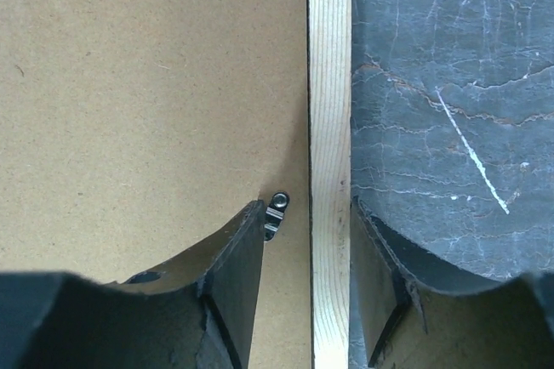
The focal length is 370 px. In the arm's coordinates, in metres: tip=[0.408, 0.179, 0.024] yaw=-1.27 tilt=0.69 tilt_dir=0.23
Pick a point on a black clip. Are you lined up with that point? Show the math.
Black clip: pixel (275, 214)
Going straight down, the gripper lands at: (305, 202)
Offset right in the picture: about -0.014 m
Offset up in the picture: about -0.007 m
Picture right, in the arm's axes = (cos(yaw), sin(yaw)) = (cos(-1.27), sin(-1.27)) = (0.296, -0.955)
Picture up, in the arm's axes = (-sin(yaw), cos(yaw)) = (0.955, 0.296)
Move = offset right * picture right + offset up * picture up = -0.014 * (0.296, -0.955) + (-0.007) * (0.955, 0.296) = (-0.011, 0.011) m
New position = tip + move = (0.408, 0.179) + (-0.011, 0.011) = (0.397, 0.190) m
Length of the move = sqrt((-0.011)^2 + 0.011^2) = 0.016 m
Lined up (within 0.02 m)? 0.016 < 0.02, so yes
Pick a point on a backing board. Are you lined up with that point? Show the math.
Backing board: pixel (122, 88)
Going straight down, the gripper lands at: (305, 202)
Offset right in the picture: about -0.074 m
Offset up in the picture: about 0.047 m
Picture right, in the arm's axes = (cos(yaw), sin(yaw)) = (cos(-1.27), sin(-1.27)) = (0.296, -0.955)
Picture up, in the arm's axes = (-sin(yaw), cos(yaw)) = (0.955, 0.296)
Move = offset right * picture right + offset up * picture up = -0.074 * (0.296, -0.955) + 0.047 * (0.955, 0.296) = (0.023, 0.085) m
New position = tip + move = (0.408, 0.179) + (0.023, 0.085) = (0.431, 0.264) m
Length of the move = sqrt(0.023^2 + 0.085^2) = 0.088 m
Lined up (within 0.02 m)? 0.088 >= 0.02, so no
